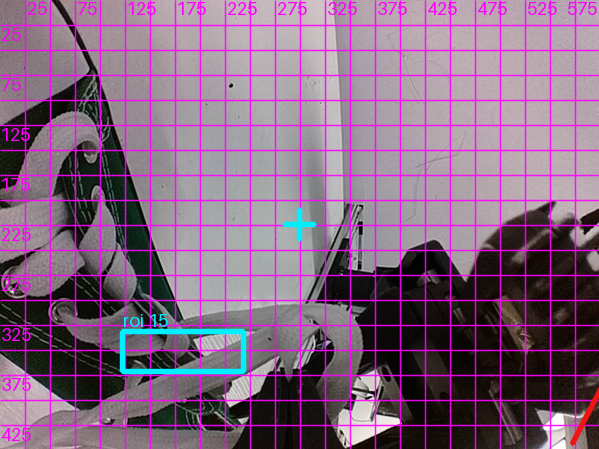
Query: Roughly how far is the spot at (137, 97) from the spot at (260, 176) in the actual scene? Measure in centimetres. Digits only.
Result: 15.1
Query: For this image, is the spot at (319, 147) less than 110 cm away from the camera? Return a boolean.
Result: true
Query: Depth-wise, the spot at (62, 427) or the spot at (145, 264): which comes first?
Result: spot at (62, 427)
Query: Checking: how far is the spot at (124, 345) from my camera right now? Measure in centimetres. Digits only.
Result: 8.1
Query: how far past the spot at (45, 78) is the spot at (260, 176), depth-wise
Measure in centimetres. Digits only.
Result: 21.9
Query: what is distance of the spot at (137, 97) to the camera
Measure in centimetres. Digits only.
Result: 13.9
